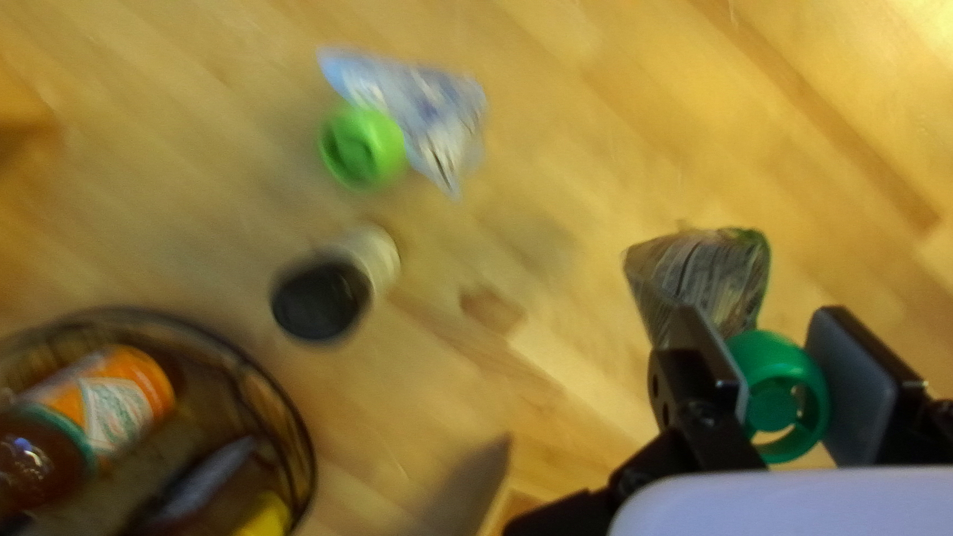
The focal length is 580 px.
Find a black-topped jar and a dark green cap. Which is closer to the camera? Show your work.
Black-topped jar: pixel (320, 297), depth ≈ 28.5 cm
Dark green cap: pixel (761, 354), depth ≈ 15.0 cm
Comparison: 15.0 < 28.5
Closer to the camera: dark green cap
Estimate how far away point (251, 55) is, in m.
0.348
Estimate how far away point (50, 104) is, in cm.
36.2
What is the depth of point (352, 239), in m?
0.358
